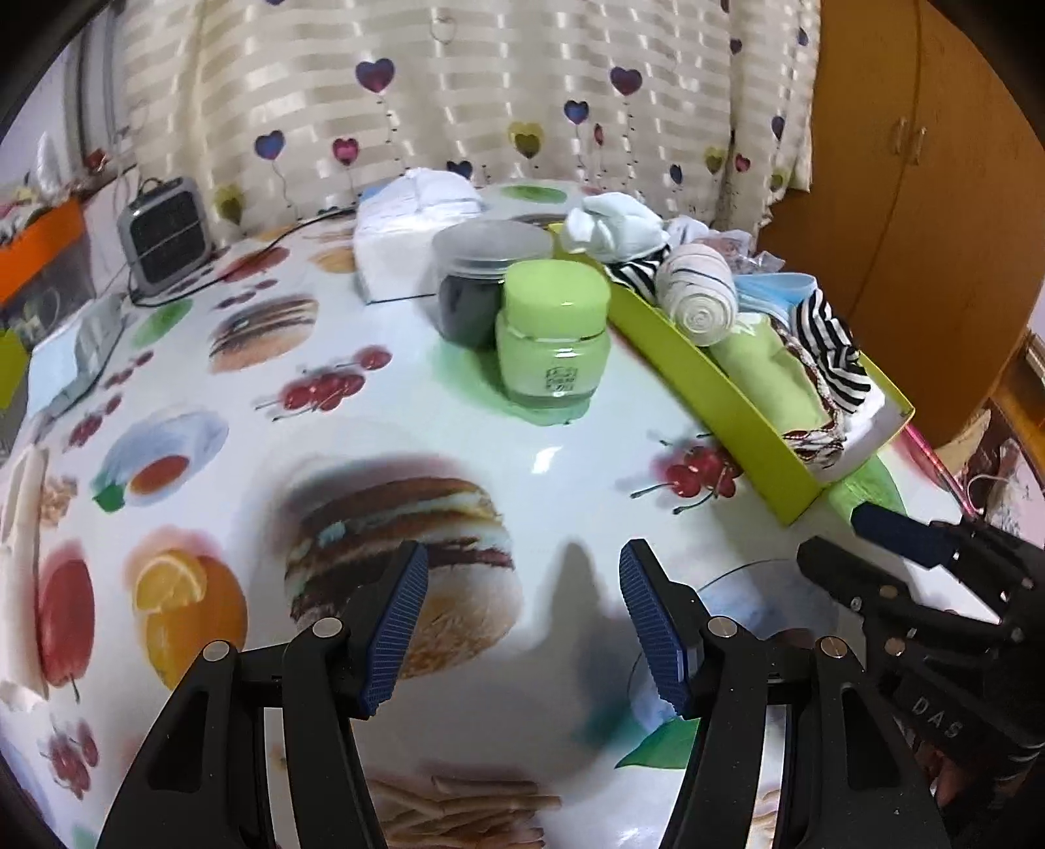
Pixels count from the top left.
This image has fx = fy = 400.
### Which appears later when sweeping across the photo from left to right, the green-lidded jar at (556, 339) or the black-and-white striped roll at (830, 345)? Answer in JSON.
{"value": "the black-and-white striped roll"}

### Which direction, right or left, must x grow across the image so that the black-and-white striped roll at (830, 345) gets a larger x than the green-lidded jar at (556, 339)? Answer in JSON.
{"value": "right"}

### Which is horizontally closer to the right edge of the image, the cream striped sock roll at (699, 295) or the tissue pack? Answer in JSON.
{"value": "the cream striped sock roll"}

